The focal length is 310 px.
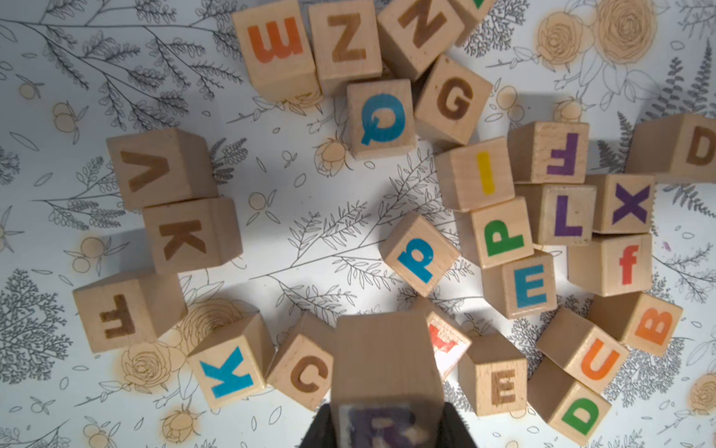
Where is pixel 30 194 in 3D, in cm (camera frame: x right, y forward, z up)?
(-16.9, 17.7, 1.4)

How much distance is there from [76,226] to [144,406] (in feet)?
0.337

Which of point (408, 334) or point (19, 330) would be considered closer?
point (408, 334)

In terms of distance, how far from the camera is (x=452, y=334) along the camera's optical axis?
0.159 meters

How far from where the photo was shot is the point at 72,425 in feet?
0.621

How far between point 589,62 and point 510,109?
54 millimetres

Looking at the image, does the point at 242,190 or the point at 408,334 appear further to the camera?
the point at 242,190

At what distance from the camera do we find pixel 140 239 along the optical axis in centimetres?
18.1

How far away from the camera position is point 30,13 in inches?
6.67

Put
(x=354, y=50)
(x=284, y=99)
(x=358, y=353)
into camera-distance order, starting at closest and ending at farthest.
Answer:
(x=358, y=353)
(x=354, y=50)
(x=284, y=99)

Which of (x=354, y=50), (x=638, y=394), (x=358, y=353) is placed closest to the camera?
(x=358, y=353)

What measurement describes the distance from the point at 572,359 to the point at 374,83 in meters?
0.173

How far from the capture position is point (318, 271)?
18.4cm

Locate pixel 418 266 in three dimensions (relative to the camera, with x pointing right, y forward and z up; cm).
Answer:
(3.1, 15.5, -2.0)

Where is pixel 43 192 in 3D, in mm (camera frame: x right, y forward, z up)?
(-163, 177, 15)

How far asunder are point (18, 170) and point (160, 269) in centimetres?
9.7

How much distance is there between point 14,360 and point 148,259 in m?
0.091

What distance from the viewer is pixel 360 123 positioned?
0.485 feet

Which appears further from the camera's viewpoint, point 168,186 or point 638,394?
point 638,394

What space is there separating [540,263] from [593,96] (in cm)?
10.4

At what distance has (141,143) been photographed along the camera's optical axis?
14.7 centimetres

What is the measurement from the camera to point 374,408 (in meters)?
0.075

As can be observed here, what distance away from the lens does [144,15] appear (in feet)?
0.559
